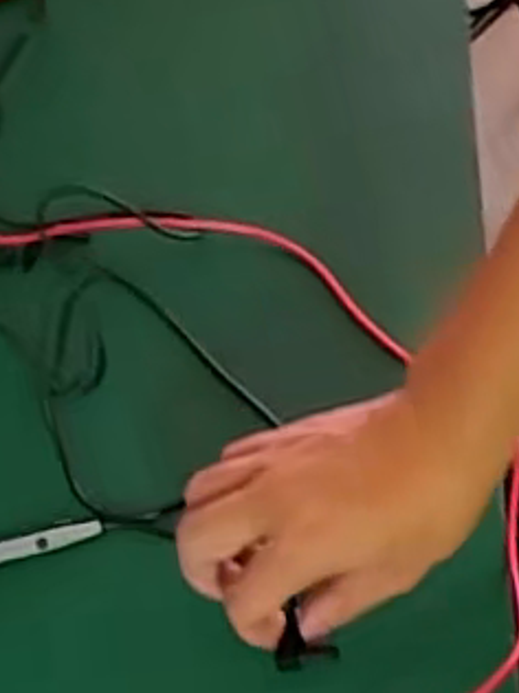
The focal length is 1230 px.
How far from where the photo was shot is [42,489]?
612 mm

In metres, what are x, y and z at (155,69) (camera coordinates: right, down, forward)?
(-0.062, -0.165, 0.766)

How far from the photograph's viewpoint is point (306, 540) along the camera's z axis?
0.487m

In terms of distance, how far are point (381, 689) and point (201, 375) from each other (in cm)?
18.4

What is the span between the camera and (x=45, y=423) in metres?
0.622

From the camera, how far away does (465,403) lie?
0.458 meters

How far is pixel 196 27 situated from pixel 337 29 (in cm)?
8.9

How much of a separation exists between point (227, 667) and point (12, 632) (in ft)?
0.340

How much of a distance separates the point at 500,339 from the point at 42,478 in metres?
0.266

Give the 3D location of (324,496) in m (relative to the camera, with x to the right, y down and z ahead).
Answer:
(0.026, 0.060, 0.488)

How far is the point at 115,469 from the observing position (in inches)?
24.36

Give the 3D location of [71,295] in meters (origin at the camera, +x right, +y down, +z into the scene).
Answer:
(-0.096, -0.025, 0.645)

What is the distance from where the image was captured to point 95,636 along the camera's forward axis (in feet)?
1.931

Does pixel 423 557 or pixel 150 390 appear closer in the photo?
pixel 423 557

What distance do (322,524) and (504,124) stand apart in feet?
4.750

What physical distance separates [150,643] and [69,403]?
0.127 m

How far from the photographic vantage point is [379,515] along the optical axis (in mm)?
483

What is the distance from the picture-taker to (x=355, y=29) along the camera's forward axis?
2.619ft

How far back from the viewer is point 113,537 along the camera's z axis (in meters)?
0.607
